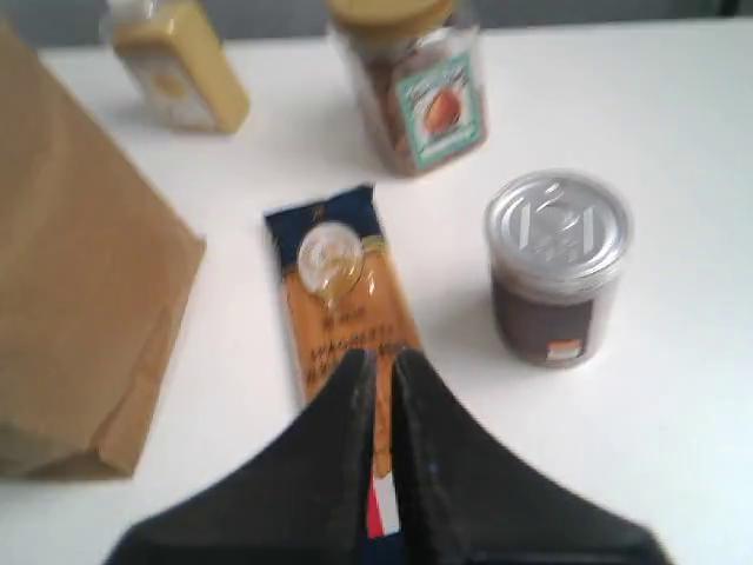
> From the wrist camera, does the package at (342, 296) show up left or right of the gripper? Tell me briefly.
From what I can see, left.
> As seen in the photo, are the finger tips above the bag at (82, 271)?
No.
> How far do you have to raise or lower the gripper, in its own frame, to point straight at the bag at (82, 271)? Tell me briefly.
Move 5.5 cm down.
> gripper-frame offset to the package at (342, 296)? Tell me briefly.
Move 2.2 cm left, 9.8 cm down and 28.4 cm forward.
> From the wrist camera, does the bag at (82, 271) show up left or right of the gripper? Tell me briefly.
From what I can see, left.
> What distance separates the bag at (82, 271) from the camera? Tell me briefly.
I'd estimate 34.8 cm.
